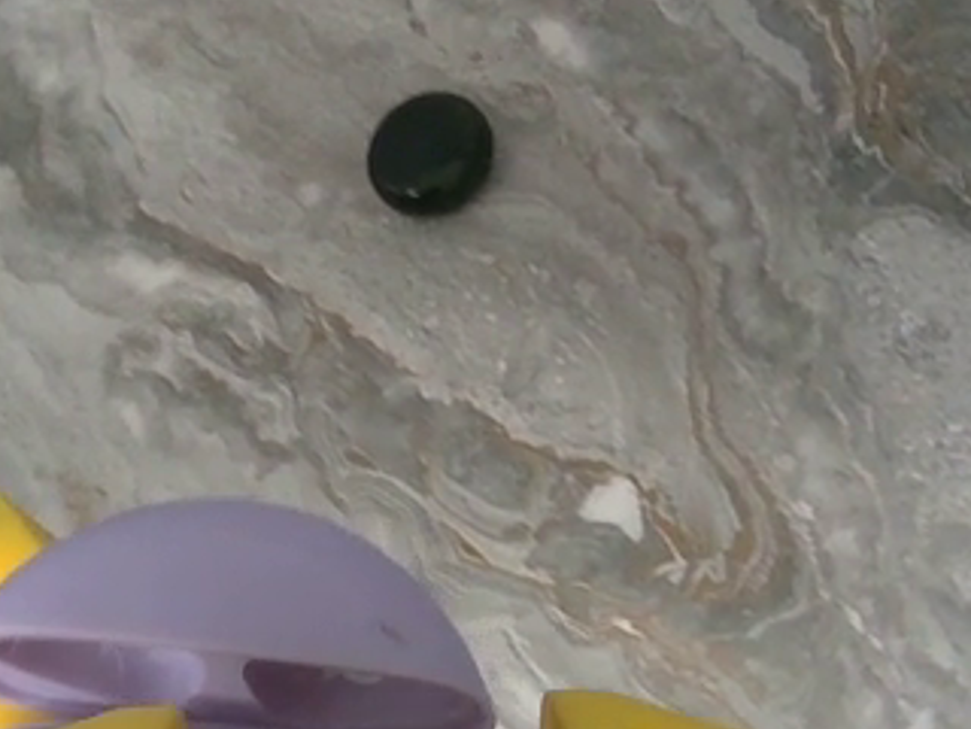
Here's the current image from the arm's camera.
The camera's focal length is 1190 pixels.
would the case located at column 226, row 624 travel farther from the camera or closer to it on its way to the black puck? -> Farther.
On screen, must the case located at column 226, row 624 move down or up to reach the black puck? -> Up.
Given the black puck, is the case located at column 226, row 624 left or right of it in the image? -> Left.
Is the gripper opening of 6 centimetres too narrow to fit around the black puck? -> No.
